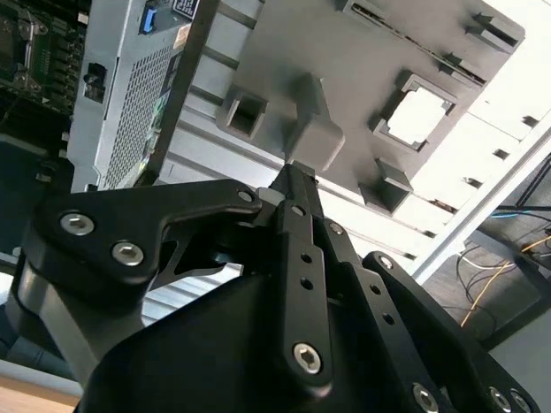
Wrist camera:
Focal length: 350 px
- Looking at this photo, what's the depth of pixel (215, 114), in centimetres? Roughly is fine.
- 36cm
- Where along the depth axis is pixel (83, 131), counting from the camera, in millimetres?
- 191mm
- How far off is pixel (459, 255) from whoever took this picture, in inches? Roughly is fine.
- 59in
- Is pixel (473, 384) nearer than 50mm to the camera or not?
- No
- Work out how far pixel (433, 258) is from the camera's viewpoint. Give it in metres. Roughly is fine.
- 0.45m
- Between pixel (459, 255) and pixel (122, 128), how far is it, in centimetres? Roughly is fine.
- 157cm
